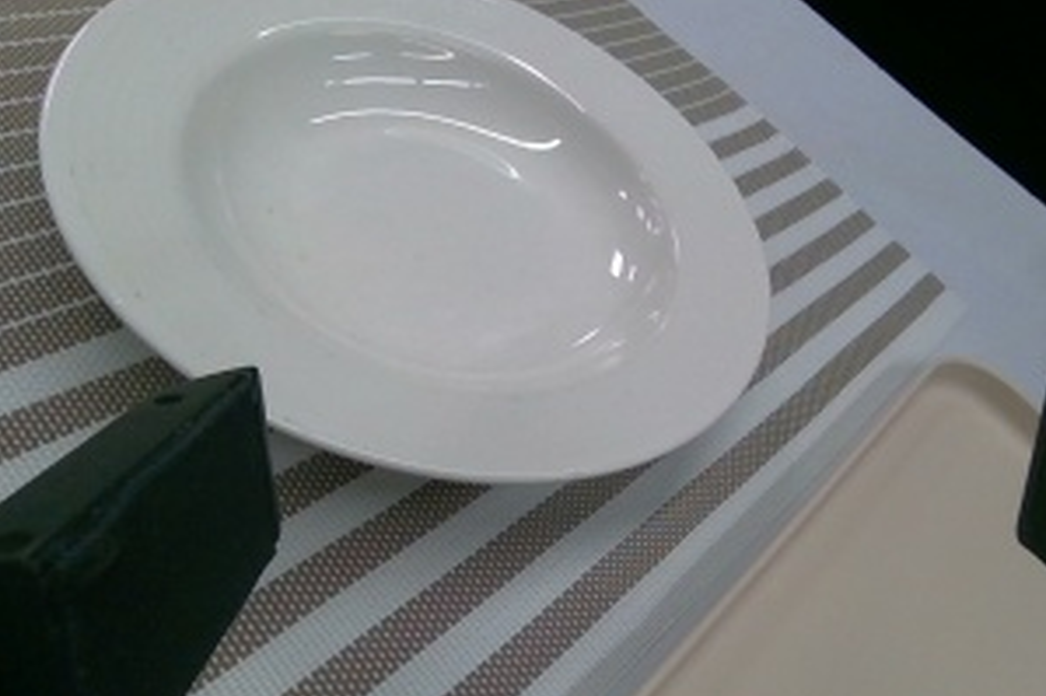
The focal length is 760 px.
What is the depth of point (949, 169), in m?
0.447
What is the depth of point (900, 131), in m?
0.453
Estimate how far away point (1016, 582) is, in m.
0.264
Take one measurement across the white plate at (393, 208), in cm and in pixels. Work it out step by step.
Actual span ~ 20.2 cm
Edges: (54, 84), (756, 354)
Apparent span = sqrt((756 - 54)**2 + (354 - 84)**2) = 752 px
